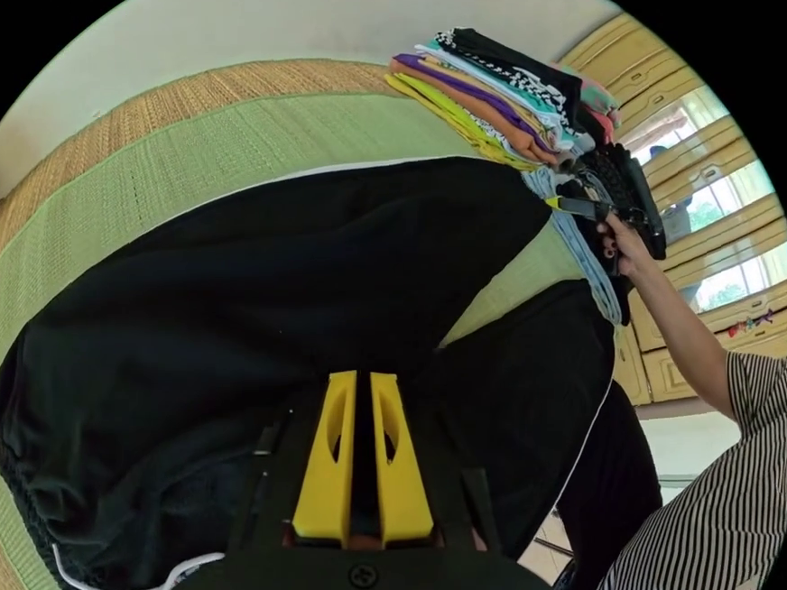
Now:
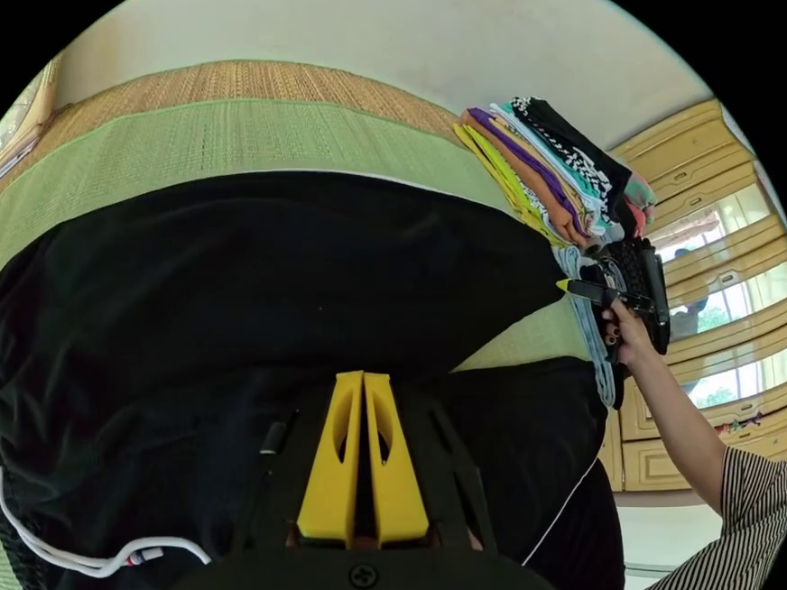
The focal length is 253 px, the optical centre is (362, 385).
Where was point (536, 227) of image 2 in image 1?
[500, 158]
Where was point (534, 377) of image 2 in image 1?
[528, 317]
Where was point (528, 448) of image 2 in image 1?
[535, 392]
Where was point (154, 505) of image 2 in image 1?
[191, 534]
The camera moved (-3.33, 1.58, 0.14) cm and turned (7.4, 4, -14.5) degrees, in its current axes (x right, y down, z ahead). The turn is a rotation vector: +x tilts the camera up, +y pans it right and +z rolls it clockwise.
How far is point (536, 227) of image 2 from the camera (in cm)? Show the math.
Match in image 1: (500, 158)
Lens distortion: too large to triangulate
Depth by eye ≈ 47.0 cm
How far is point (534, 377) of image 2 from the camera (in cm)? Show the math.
Match in image 1: (528, 317)
Lens distortion: too large to triangulate
Depth by eye ≈ 33.7 cm
